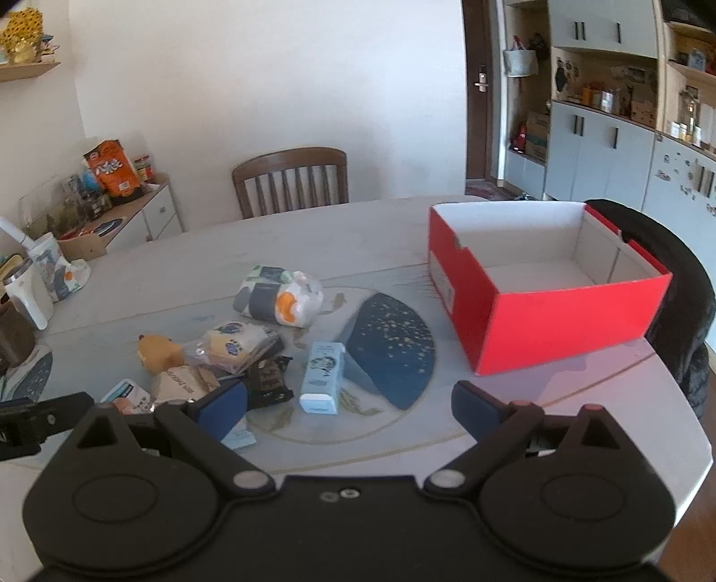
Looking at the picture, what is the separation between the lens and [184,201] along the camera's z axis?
1238mm

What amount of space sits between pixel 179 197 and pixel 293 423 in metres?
1.276

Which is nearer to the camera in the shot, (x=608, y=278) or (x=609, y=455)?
(x=609, y=455)

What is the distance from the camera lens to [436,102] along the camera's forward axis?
1.160 m

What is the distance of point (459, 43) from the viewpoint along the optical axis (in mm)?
998

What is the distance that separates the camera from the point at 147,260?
2.056 feet

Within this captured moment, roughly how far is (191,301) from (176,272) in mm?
125

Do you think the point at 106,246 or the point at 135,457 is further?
the point at 106,246

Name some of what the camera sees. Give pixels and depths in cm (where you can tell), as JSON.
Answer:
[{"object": "empty red box", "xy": [543, 293], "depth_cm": 26.1}, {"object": "light blue box", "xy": [322, 377], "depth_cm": 30.7}, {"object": "black garment", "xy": [679, 304]}]

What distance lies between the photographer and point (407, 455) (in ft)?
0.878

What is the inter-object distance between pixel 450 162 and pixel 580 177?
1.339 m

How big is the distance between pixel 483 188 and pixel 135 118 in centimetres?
289.7

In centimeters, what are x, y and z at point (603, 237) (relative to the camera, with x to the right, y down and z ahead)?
(38.1, -10.3, 38.8)

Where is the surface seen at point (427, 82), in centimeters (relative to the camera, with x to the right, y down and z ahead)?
(30.7, -90.7, 110.3)

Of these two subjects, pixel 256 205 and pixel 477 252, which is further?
pixel 256 205

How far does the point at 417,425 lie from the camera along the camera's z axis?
29.1 centimetres

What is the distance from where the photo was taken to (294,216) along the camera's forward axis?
2.313 feet

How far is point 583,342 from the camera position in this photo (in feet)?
1.028
